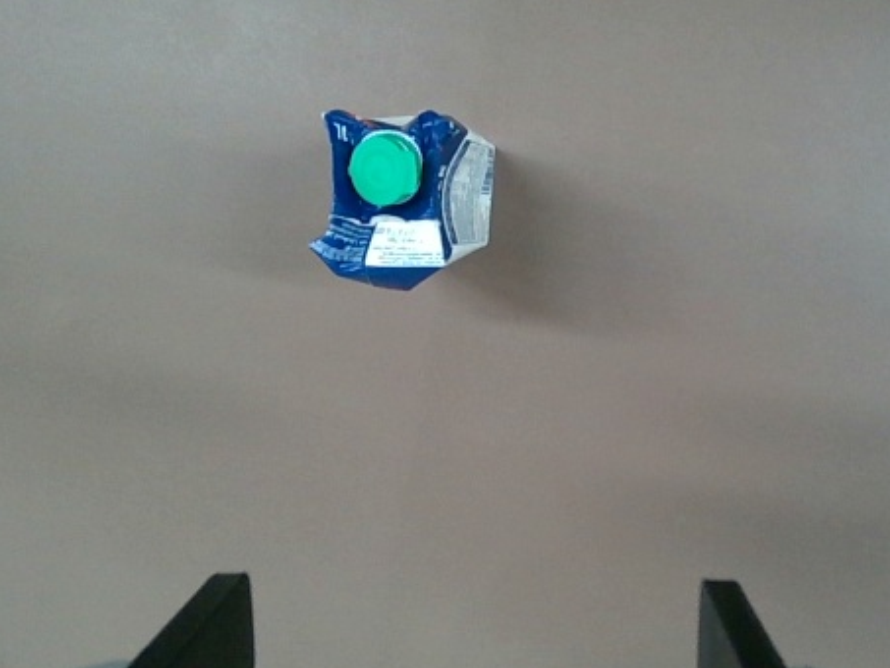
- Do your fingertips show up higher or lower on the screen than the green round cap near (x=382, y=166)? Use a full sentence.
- In the photo, the fingertips appear lower than the green round cap near (x=382, y=166).
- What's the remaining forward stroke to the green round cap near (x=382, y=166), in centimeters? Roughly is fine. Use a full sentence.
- In the pointing direction, the distance still to close between the jaws and the green round cap near (x=382, y=166) is 19 centimeters.
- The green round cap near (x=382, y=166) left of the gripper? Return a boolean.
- True
